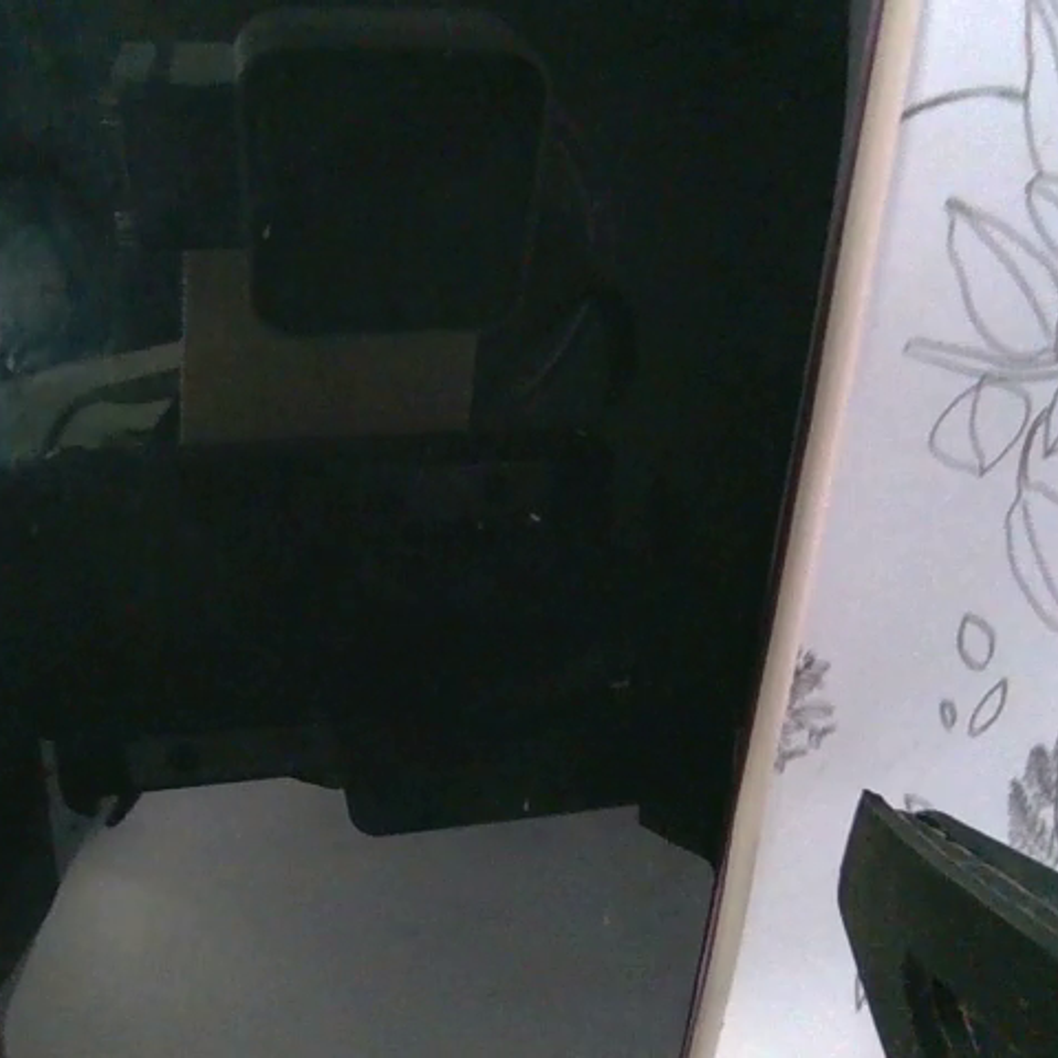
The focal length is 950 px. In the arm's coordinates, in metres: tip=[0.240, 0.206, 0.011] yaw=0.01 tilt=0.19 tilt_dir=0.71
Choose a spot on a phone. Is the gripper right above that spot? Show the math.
Phone: pixel (355, 441)
Going straight down, the gripper lands at: (425, 847)
Offset right in the image ~ -0.006 m
Offset up in the image ~ 0.043 m
Image right, in the arm's axes = (cos(yaw), sin(yaw)) = (cos(0.01), sin(0.01)) = (1.000, 0.010)
Image up, in the arm's axes = (-sin(yaw), cos(yaw)) = (-0.010, 1.000)
Move = offset right * image right + offset up * image up = -0.006 * (1.000, 0.010) + 0.043 * (-0.010, 1.000) = (-0.006, 0.043) m
Goal = tip + move = (0.240, 0.206) + (-0.006, 0.043) = (0.234, 0.249) m
Distance to move = sqrt((-0.006)**2 + 0.043**2) = 0.043 m
Lined up (within 0.02 m)? 0.043 >= 0.02, so no
